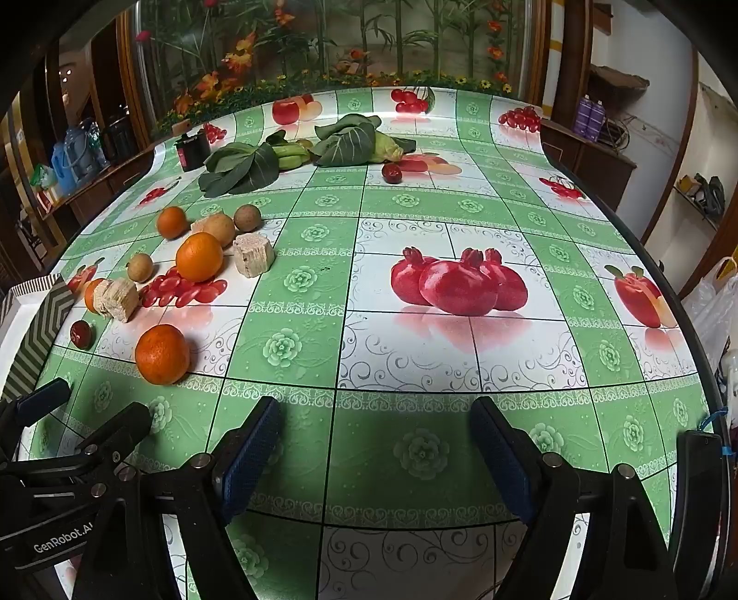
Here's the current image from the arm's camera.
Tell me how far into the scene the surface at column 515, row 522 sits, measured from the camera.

86 millimeters, roughly.

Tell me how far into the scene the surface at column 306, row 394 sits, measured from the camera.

127 millimeters, roughly.

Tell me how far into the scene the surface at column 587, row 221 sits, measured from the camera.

233 millimeters, roughly.

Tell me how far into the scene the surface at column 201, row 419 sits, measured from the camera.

117 millimeters, roughly.

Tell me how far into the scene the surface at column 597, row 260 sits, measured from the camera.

192 millimeters, roughly.

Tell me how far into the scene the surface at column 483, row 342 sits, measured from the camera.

143 millimeters, roughly.

